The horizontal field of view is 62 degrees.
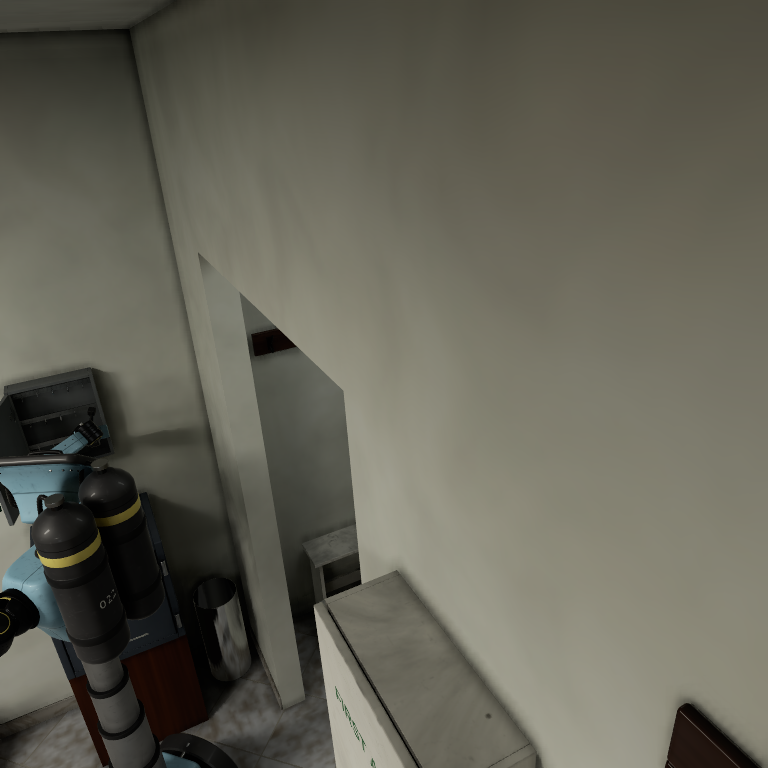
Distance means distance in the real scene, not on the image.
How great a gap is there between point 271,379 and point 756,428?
257.3 centimetres

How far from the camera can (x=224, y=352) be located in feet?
7.170

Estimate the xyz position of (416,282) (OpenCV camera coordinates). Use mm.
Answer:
(38, -119, 754)

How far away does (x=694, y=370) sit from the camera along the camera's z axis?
42.9 cm

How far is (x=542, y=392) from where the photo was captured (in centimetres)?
58.7

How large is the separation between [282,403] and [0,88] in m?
1.560

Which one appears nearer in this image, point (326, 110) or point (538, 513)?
point (538, 513)

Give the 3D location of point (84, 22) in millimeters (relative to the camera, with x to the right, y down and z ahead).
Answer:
(-858, -1036, 1837)

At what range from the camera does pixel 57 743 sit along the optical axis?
2.881 m

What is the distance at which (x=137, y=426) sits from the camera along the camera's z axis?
2665 millimetres

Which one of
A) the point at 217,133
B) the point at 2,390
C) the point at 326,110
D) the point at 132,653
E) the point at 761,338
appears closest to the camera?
the point at 761,338

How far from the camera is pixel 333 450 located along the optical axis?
316.5 centimetres

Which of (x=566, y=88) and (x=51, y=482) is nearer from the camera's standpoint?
(x=566, y=88)

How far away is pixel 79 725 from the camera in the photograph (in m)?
2.956

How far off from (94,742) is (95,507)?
1.655 meters

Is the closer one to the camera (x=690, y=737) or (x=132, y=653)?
(x=690, y=737)

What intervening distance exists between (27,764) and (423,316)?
3124 millimetres

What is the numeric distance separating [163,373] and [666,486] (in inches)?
95.56

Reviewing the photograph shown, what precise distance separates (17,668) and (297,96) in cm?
293.1

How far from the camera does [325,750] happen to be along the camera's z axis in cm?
278.0

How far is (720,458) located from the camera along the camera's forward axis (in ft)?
1.405

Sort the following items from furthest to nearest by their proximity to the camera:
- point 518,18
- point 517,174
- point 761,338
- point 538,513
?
point 538,513 → point 517,174 → point 518,18 → point 761,338

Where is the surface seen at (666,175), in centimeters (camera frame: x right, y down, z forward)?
(18.1, -13.4, 41.2)
